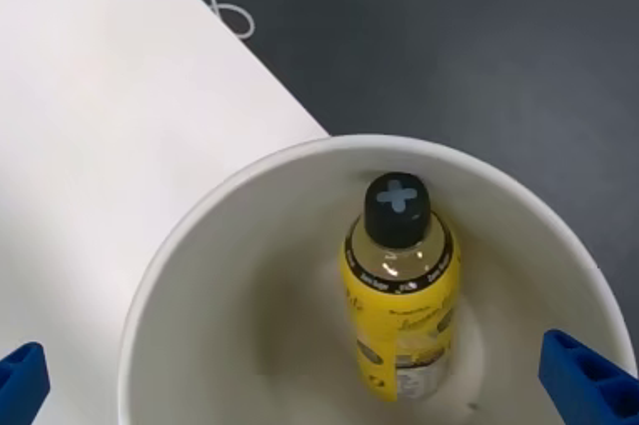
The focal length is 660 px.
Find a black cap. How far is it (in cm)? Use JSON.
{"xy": [396, 212], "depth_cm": 28.6}
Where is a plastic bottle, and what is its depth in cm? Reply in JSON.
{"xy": [399, 270], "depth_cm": 30.9}
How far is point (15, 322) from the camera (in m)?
0.536
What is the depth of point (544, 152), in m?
1.213
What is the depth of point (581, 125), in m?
1.218
